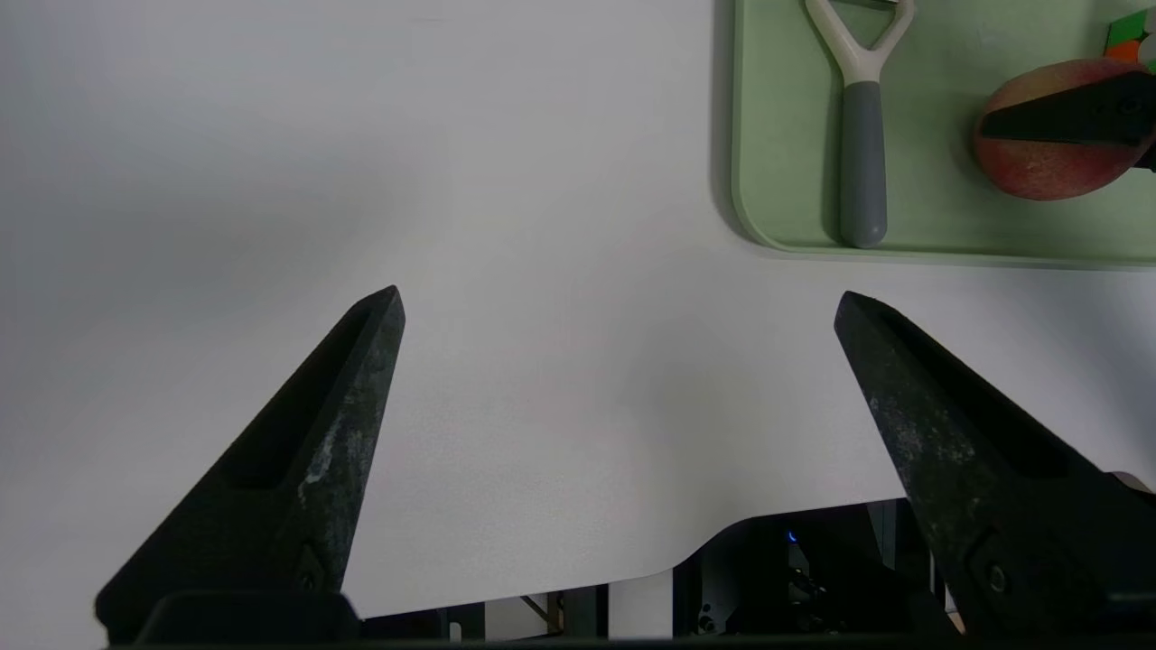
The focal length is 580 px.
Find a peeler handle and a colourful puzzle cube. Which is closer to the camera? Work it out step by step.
Peeler handle: at (861, 170), depth ≈ 29.8 cm
Colourful puzzle cube: at (1130, 46), depth ≈ 36.1 cm
Compare the depths: 29.8 < 36.1
Answer: peeler handle
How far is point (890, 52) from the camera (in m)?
0.320
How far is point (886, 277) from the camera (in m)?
0.330
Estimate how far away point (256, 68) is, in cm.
23.0
